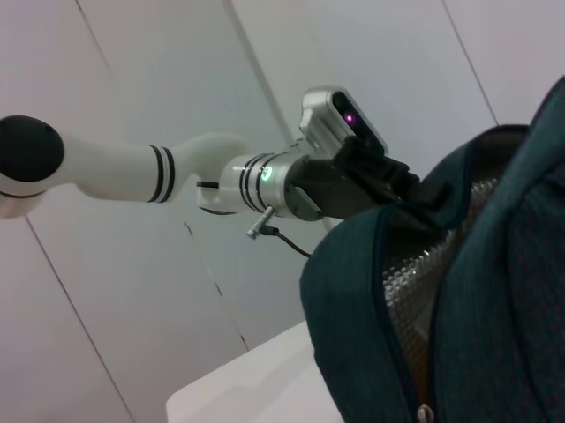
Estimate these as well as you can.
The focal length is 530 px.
Which sits further from the lens, point <272, 244> or point <312, 73>?
point <272, 244>
please estimate depth for point <154, 63>
1.52m
How much distance separates the camera from point <193, 55>?
1.54m
